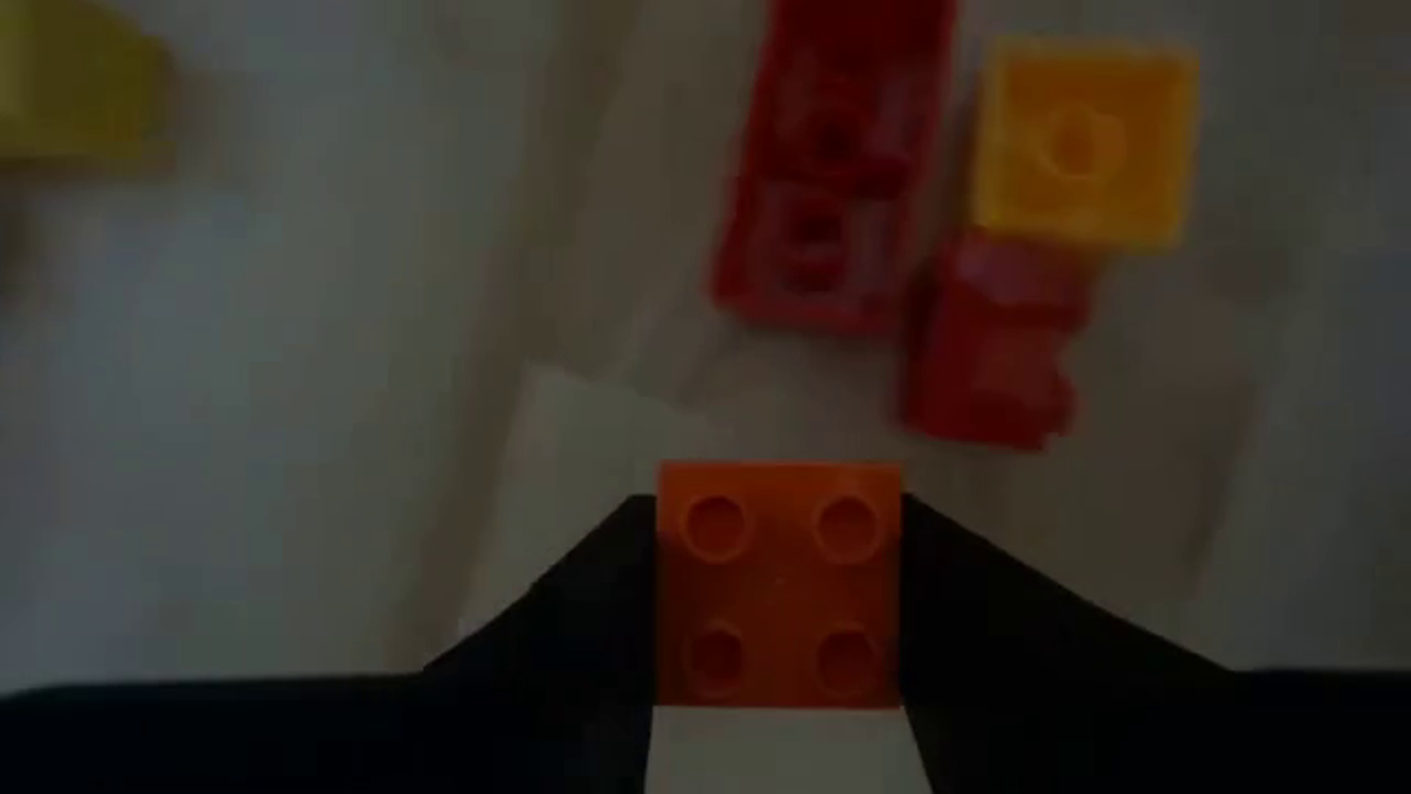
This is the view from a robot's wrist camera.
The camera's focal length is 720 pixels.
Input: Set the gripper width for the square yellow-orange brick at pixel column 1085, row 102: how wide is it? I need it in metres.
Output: Around 0.034 metres
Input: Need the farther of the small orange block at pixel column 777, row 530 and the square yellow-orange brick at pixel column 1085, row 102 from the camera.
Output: The square yellow-orange brick
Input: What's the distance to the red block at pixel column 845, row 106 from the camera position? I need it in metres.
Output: Around 0.121 metres
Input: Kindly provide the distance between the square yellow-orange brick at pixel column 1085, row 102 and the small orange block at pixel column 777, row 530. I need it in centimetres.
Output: Around 8.9 centimetres
